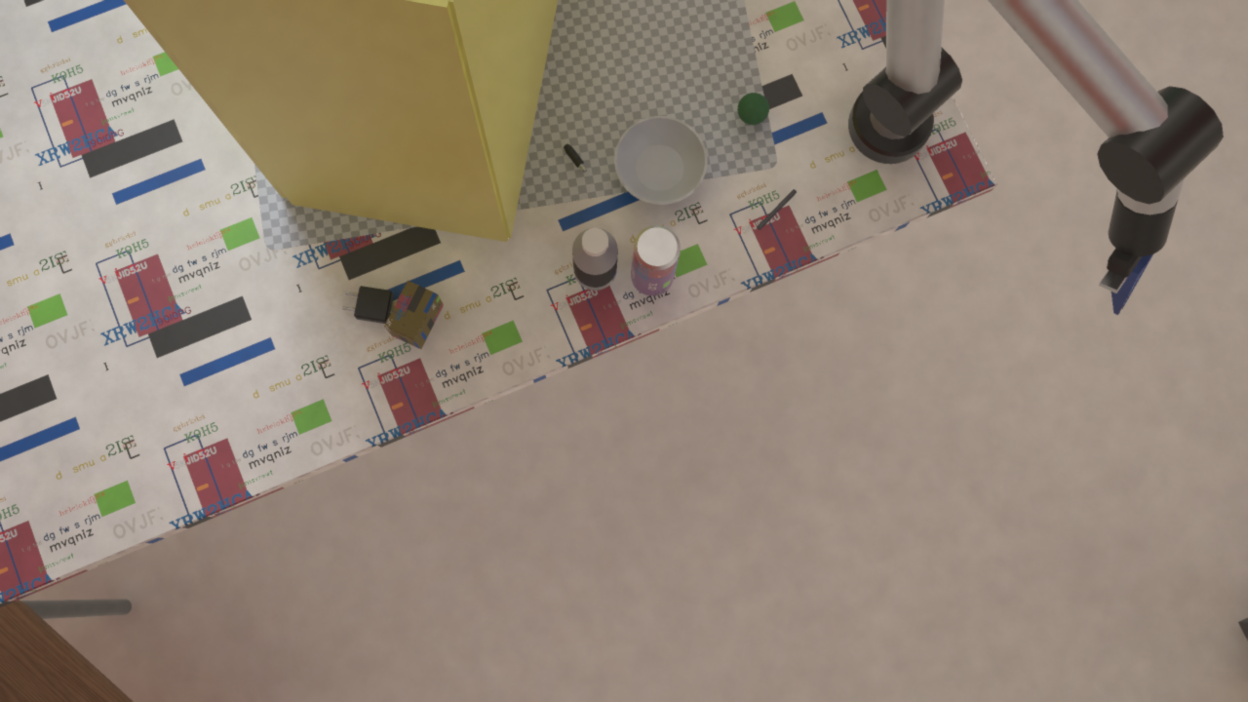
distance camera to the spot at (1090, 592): 2.3 m
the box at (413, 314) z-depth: 1.5 m
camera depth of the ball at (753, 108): 1.6 m
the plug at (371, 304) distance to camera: 1.5 m
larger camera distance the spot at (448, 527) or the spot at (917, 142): The spot at (448, 527)
